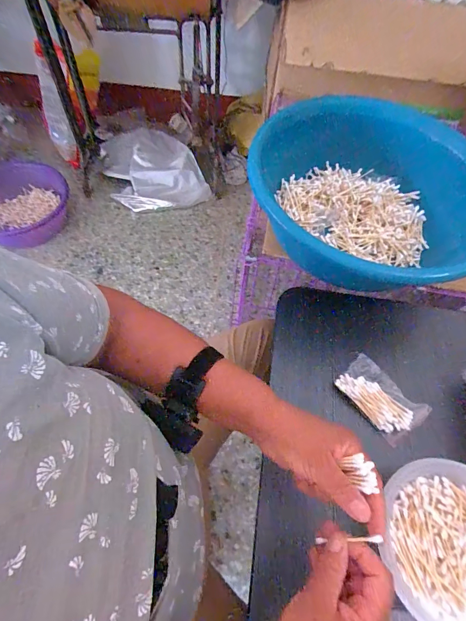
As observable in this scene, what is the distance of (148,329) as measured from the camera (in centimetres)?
36.1

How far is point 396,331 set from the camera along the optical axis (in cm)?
59.8

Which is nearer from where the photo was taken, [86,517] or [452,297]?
[86,517]

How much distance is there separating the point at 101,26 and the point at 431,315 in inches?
44.76

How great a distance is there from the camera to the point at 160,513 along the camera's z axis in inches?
10.80

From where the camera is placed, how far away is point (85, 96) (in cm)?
129.6

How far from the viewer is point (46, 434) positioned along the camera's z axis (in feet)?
0.666

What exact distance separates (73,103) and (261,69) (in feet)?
2.475

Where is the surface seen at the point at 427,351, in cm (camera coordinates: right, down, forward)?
(33.9, 7.2, 58.9)

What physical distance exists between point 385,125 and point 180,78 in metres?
0.800

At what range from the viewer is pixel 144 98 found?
1.303 m

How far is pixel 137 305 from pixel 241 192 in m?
1.056

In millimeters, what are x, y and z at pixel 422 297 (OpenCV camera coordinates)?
(336, -23, 603)

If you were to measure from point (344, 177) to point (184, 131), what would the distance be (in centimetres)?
92.4

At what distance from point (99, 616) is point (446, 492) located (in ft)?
1.270

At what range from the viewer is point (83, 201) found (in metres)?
1.257

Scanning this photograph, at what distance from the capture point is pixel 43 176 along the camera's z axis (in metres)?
1.143

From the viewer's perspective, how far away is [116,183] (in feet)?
4.167

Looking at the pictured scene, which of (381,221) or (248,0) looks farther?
(248,0)

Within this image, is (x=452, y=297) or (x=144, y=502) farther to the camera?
(x=452, y=297)

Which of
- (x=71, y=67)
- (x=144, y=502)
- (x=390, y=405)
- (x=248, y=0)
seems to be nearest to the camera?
(x=144, y=502)

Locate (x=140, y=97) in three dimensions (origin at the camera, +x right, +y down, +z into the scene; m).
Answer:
(-0.355, -0.819, 1.300)

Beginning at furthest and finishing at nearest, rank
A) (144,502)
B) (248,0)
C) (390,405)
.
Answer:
(248,0) → (390,405) → (144,502)
